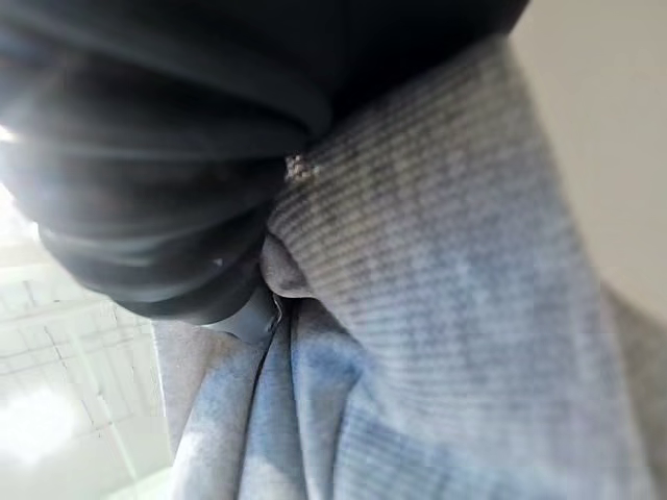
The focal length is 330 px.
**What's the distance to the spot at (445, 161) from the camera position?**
~6 centimetres.

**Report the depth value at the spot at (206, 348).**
~9 centimetres.

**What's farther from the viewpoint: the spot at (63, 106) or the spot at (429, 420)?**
The spot at (429, 420).

